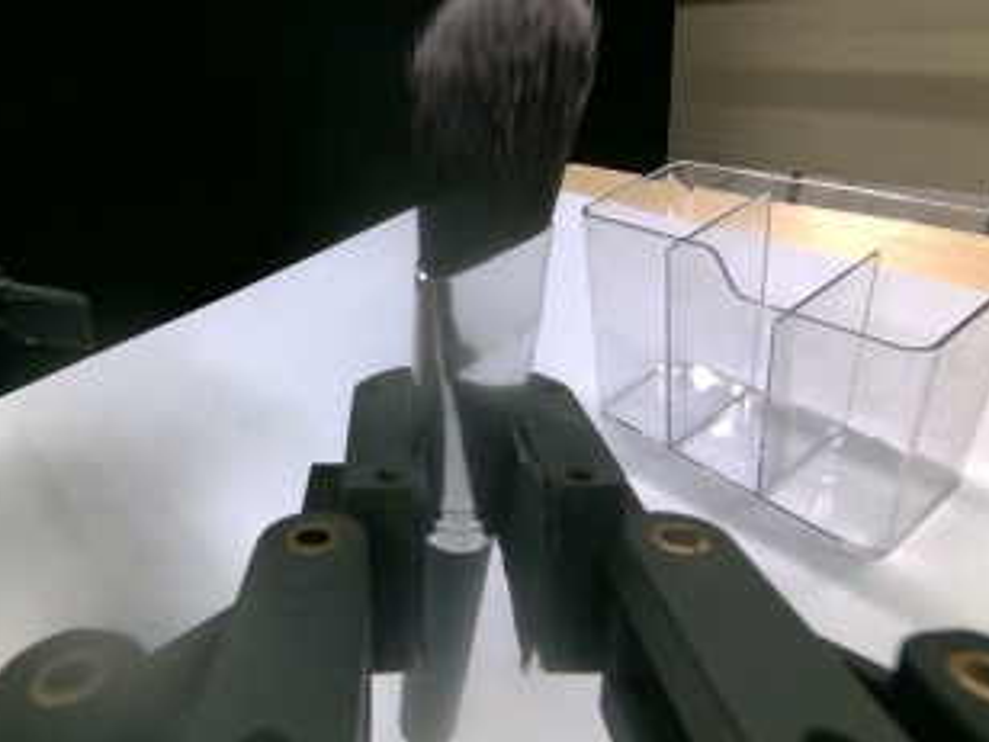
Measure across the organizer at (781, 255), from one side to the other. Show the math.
True span ~ 11.3 cm
Edge pixels: (727, 481), (826, 185)
Span in pixels = sqrt((826 - 727)**2 + (481 - 185)**2) = 312 px
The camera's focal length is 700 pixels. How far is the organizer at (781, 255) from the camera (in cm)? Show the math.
Distance = focal length * true span / span in pixels = 700 * 11.3 / 312 = 25.4 cm
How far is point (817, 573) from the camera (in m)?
0.234
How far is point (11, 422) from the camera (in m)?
0.439
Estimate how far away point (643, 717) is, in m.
0.067
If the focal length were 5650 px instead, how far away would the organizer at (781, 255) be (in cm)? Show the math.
Distance = focal length * true span / span in pixels = 5650 * 11.3 / 312 = 204.6 cm
